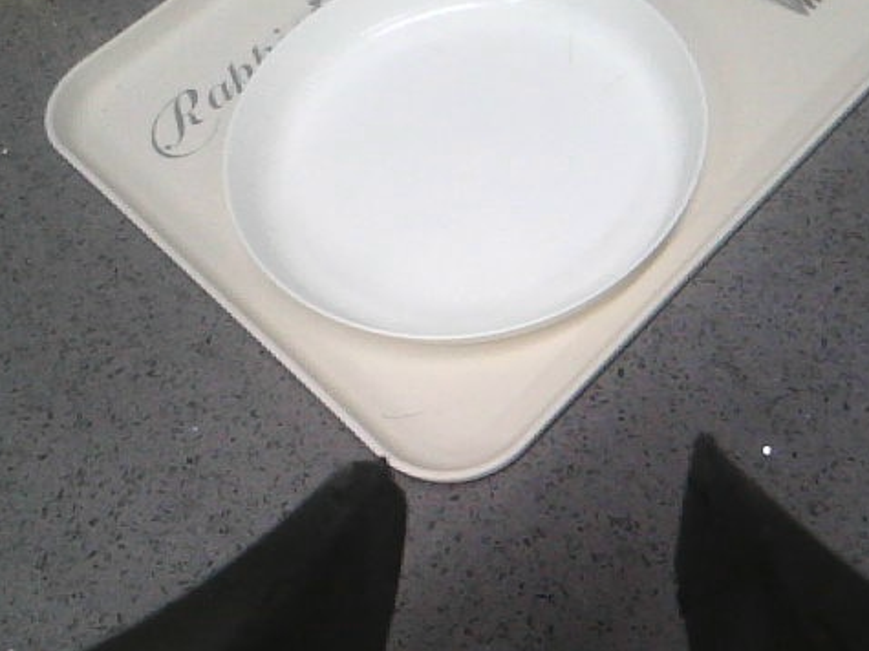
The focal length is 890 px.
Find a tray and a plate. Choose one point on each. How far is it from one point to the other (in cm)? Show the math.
Tray: at (139, 112), depth ~ 38.7 cm
Plate: at (469, 145), depth ~ 35.9 cm
Gap across the image ~ 14.4 cm
Depth gap = 38.7 - 35.9 = 2.8 cm
Total distance = sqrt(gap across the image**2 + depth gap**2) = sqrt(14.4**2 + 2.8**2) = 14.7 cm
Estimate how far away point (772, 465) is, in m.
0.288
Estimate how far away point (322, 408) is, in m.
0.313
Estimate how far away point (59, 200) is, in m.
0.370
